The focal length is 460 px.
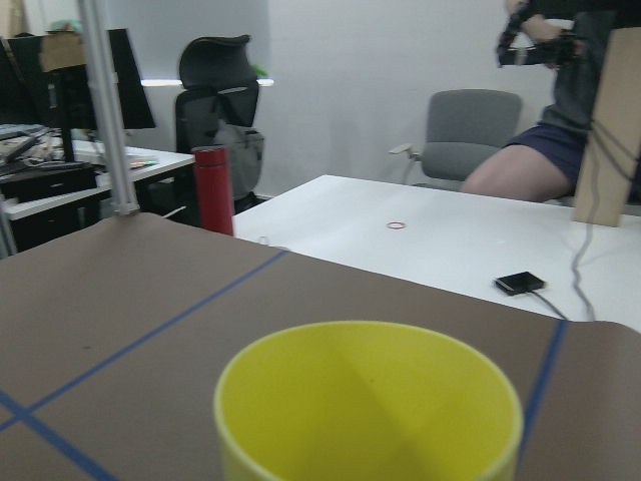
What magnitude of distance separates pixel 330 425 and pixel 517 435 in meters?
0.058

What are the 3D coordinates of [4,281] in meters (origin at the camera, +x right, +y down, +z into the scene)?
(-0.460, 0.056, 0.675)

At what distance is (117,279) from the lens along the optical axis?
0.664 m

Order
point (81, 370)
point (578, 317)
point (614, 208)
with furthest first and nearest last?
1. point (614, 208)
2. point (578, 317)
3. point (81, 370)

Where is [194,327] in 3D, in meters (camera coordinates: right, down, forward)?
(-0.147, 0.099, 0.543)

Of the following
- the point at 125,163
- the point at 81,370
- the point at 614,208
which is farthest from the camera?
the point at 614,208

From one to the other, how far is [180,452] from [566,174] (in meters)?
1.097

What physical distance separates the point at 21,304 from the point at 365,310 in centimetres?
45.3

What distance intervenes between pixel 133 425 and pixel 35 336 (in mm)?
223

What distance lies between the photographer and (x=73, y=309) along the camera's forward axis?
593mm

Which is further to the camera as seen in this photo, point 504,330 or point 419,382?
point 504,330

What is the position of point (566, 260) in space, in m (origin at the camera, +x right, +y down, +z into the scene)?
(0.425, 0.030, 0.804)

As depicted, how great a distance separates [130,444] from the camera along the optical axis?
391 millimetres

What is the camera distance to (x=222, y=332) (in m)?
0.529

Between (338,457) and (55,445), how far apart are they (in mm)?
360

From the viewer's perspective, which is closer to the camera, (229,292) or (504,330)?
(504,330)

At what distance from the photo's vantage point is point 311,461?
0.460 ft

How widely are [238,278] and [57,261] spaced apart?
31.2 centimetres

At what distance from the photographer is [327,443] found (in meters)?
0.142

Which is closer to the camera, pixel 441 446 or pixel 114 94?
pixel 441 446

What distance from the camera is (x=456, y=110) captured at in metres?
2.006

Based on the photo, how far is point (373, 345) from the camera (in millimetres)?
144

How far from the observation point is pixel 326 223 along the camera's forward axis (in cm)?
98.5
